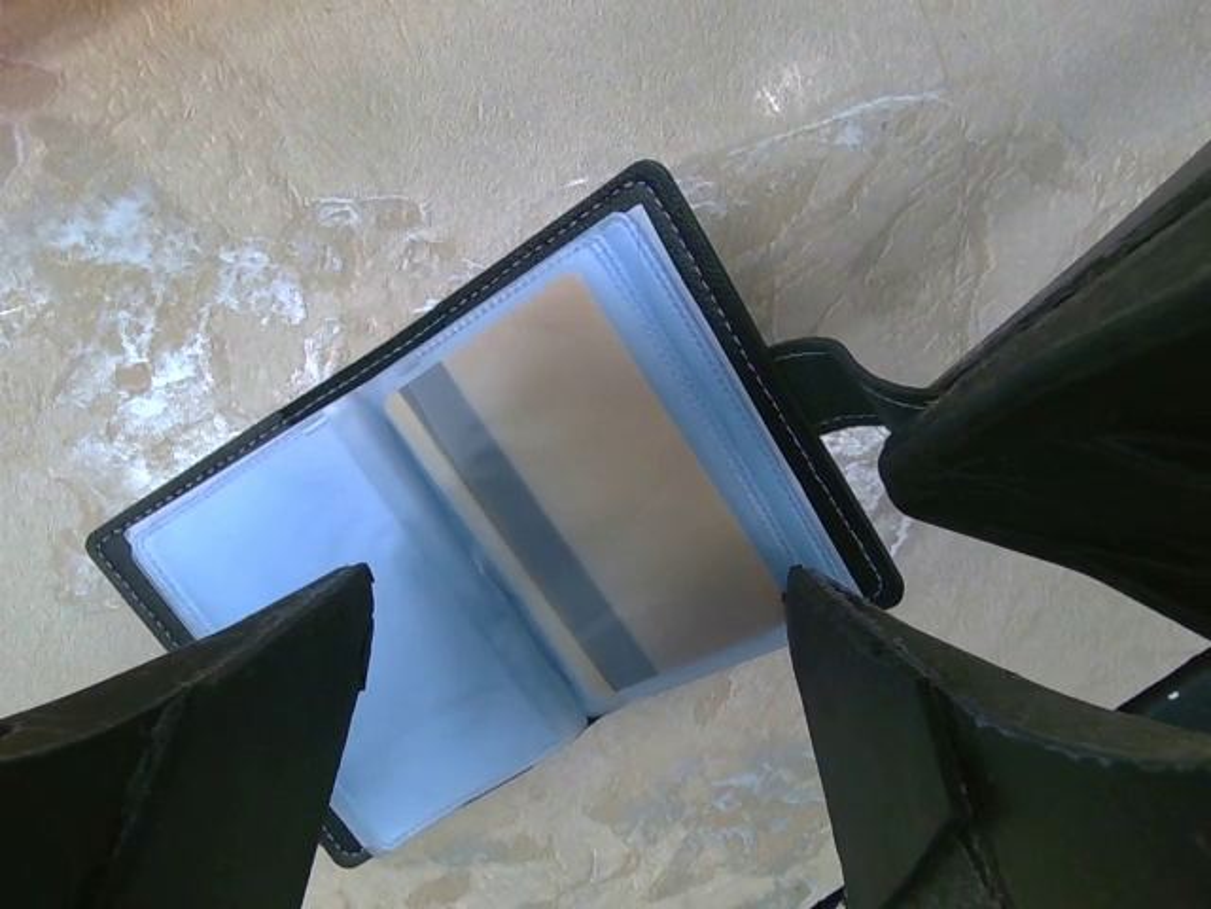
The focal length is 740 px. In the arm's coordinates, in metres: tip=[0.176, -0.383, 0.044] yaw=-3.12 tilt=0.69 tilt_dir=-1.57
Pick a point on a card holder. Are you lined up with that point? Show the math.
Card holder: at (757, 360)
Where the gripper would land if lowered vertically: (578, 563)
Offset right in the image ≈ 0.034 m
Offset up in the image ≈ 0.044 m
Image right, in the arm's axes = (cos(yaw), sin(yaw)) = (cos(-3.12), sin(-3.12)) = (-1.000, -0.022)
Image up, in the arm's axes = (-sin(yaw), cos(yaw)) = (0.022, -1.000)
Move = offset right · image right + offset up · image up = 0.034 · (-1.000, -0.022) + 0.044 · (0.022, -1.000) = (-0.033, -0.045) m
New position = tip + move = (0.176, -0.383) + (-0.033, -0.045) = (0.143, -0.428) m
Length of the move = √((-0.033)² + (-0.045)²) = 0.056 m
Lined up (within 0.02 m)? 0.056 ≥ 0.02, so no
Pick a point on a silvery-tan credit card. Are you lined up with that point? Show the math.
Silvery-tan credit card: at (606, 474)
Where the gripper would land if lowered vertically: (578, 563)
Offset right in the image ≈ 0.006 m
Offset up in the image ≈ 0.021 m
Image right, in the arm's axes = (cos(yaw), sin(yaw)) = (cos(-3.12), sin(-3.12)) = (-1.000, -0.022)
Image up, in the arm's axes = (-sin(yaw), cos(yaw)) = (0.022, -1.000)
Move = offset right · image right + offset up · image up = 0.006 · (-1.000, -0.022) + 0.021 · (0.022, -1.000) = (-0.006, -0.021) m
New position = tip + move = (0.176, -0.383) + (-0.006, -0.021) = (0.170, -0.404) m
Length of the move = √((-0.006)² + (-0.021)²) = 0.022 m
Lined up (within 0.02 m)? 0.022 ≥ 0.02, so no
